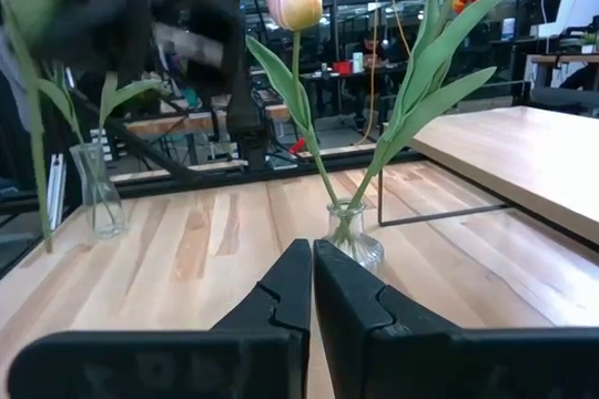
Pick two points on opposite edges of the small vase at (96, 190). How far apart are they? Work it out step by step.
Real size: about 4.7 cm
Edge pixels: (82, 194), (114, 186)
Apparent size = sqrt((114 - 82)^2 + (194 - 186)^2) = 33 px
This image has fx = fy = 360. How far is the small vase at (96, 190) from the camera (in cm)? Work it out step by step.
Distance = focal length * real size / apparent size = 360 * 4.7 / 33 = 51.3 cm
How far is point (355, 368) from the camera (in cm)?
6.5
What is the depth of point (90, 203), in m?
0.544
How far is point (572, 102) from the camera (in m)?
2.881
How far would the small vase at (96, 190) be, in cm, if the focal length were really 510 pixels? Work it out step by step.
Distance = focal length * real size / apparent size = 510 * 4.7 / 33 = 72.6 cm
